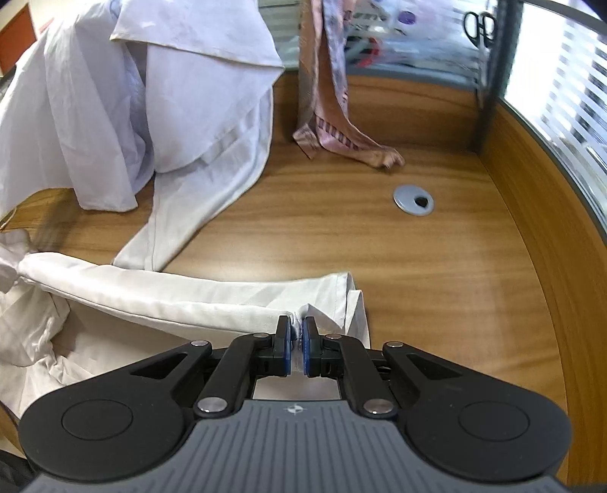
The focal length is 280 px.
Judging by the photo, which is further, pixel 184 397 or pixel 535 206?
pixel 535 206

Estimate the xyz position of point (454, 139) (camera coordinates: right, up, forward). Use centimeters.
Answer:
(30.6, 22.6, 45.1)

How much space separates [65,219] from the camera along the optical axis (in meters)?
0.444

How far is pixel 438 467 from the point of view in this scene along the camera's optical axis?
0.124 feet

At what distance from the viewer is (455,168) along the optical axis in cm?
42.9

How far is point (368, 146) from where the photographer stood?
44.3cm

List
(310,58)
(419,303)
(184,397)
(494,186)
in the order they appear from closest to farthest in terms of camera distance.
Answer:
(184,397), (419,303), (310,58), (494,186)

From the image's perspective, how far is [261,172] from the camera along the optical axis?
42.9 centimetres

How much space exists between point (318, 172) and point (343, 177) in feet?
0.136

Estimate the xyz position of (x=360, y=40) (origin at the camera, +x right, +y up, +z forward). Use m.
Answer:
(0.106, 0.346, 0.348)

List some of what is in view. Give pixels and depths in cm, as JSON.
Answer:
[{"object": "wooden desk", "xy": [342, 235], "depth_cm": 35.8}]

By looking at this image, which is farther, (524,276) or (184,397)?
(524,276)

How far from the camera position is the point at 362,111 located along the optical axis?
1.422 ft

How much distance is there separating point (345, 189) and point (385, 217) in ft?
0.251

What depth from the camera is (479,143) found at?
0.436 meters

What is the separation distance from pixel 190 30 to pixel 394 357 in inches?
17.49

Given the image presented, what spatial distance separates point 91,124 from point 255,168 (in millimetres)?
290

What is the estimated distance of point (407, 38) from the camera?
0.334 m
